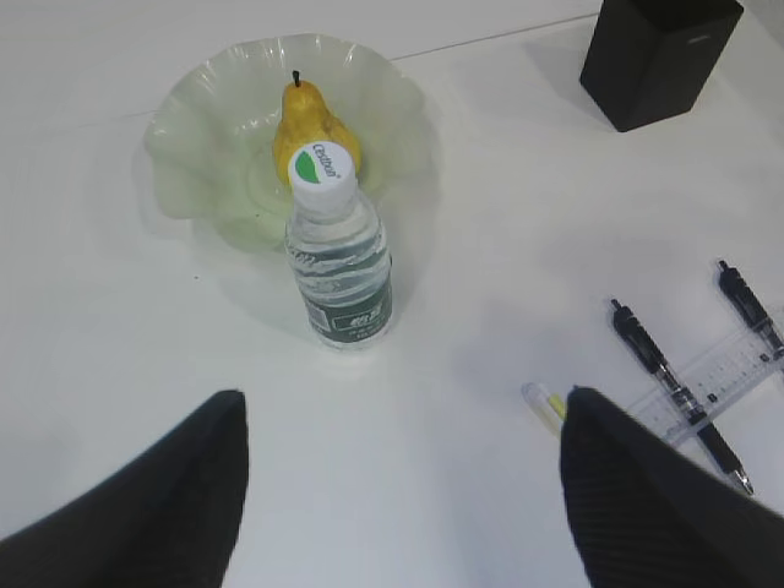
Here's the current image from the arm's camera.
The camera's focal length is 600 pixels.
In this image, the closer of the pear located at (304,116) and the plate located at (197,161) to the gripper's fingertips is the pear.
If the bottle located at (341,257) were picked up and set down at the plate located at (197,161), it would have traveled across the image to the left.
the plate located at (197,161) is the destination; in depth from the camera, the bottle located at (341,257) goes farther
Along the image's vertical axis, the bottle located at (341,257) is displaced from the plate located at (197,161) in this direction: down.
